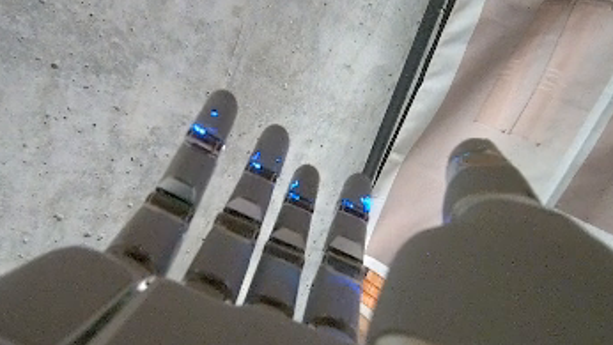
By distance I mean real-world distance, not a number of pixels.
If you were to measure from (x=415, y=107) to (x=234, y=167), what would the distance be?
0.838 feet

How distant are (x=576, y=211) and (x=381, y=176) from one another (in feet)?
0.741

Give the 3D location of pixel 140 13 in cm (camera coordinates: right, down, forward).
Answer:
(-16.9, -14.7, 40.7)

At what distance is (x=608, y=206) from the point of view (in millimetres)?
368

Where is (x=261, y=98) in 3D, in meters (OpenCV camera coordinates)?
(-0.063, -0.090, 0.545)

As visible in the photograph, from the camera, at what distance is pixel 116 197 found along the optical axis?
1.551ft

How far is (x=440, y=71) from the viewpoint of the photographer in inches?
19.92

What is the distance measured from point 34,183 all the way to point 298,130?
35.1cm

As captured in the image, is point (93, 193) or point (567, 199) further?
point (93, 193)

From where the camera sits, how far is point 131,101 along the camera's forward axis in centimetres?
43.9

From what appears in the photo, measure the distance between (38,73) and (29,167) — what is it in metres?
0.093

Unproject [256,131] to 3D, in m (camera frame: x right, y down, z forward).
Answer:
(-0.073, -0.050, 0.561)

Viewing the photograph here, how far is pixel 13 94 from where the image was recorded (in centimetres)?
36.5

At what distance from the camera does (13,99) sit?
1.203ft

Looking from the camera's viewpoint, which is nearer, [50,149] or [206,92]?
[50,149]

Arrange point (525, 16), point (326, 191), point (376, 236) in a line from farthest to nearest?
point (326, 191) > point (376, 236) > point (525, 16)

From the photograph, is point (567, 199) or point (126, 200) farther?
point (126, 200)

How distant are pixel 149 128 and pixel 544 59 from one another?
430mm

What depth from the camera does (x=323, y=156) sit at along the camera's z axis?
0.678m

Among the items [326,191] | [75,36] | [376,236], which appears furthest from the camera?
[326,191]

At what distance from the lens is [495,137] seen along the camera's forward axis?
0.446 meters

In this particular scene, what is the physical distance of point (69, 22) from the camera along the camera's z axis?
1.218 feet

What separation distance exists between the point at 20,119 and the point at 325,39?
1.241 ft
